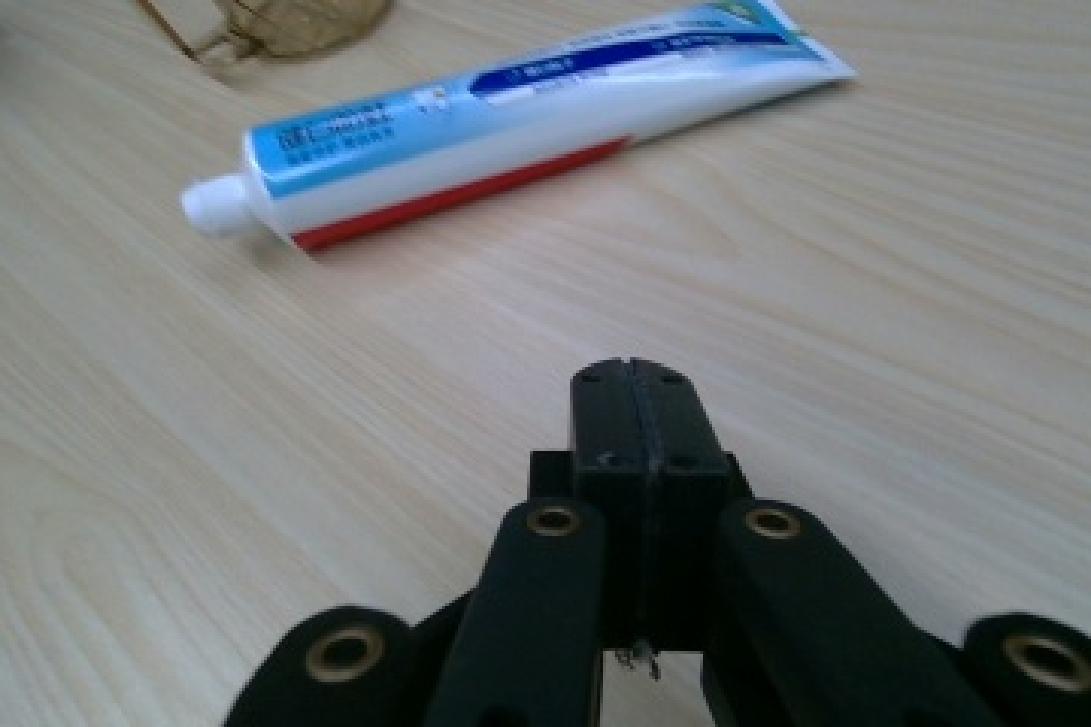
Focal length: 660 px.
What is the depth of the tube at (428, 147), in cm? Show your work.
Real size ≈ 20.5 cm
Edge pixels: (184, 217), (811, 38)
Size in pixels = √((811 − 184)² + (217 − 38)²) = 652 px
Distance = focal length × real size / size in pixels = 660 × 20.5 / 652 = 20.8 cm
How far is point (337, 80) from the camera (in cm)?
26.3
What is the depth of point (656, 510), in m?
0.075
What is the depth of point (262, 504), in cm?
16.5
